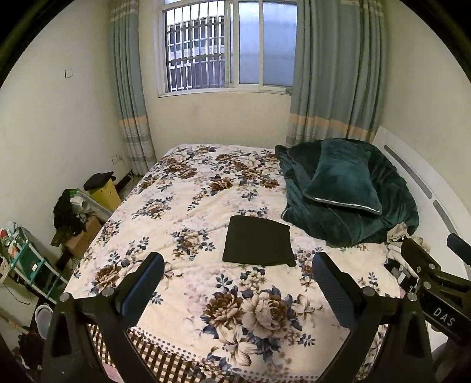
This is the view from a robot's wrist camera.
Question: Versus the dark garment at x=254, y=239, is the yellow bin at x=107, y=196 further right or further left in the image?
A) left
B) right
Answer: A)

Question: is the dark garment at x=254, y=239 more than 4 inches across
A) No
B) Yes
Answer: B)

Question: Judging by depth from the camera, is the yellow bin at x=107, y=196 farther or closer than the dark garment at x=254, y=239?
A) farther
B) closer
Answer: A)

